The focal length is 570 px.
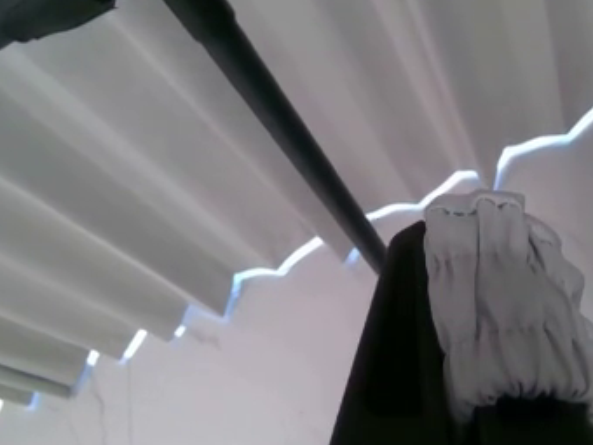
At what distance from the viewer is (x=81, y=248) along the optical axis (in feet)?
4.33

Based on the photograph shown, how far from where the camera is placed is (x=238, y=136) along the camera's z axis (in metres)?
1.16

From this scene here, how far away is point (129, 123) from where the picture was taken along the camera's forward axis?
113.3 cm

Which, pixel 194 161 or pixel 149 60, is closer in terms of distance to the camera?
pixel 149 60

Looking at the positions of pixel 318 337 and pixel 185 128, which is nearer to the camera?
pixel 185 128

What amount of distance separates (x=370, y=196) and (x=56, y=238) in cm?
71.6

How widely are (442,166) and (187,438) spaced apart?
0.94m

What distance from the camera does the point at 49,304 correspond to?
144.8cm

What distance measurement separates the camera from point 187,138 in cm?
118.4

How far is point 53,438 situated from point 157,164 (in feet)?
3.02

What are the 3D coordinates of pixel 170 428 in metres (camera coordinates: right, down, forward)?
(-0.317, 0.527, 1.483)

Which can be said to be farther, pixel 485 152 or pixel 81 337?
pixel 81 337

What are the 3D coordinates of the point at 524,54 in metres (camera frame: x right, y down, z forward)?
(0.475, -0.352, 1.143)

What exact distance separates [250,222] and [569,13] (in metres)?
0.85

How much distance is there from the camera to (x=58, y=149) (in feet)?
3.81

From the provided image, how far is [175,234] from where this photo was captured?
1407 mm

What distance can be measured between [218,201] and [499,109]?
2.221 ft

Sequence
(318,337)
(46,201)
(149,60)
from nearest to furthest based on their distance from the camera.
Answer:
(149,60), (46,201), (318,337)

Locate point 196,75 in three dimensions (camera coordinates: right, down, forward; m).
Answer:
(-0.171, -0.258, 1.059)

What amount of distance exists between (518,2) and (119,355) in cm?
135.5

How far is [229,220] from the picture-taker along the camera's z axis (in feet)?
4.62

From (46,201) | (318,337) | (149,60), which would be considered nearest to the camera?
(149,60)

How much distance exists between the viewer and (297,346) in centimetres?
142.7
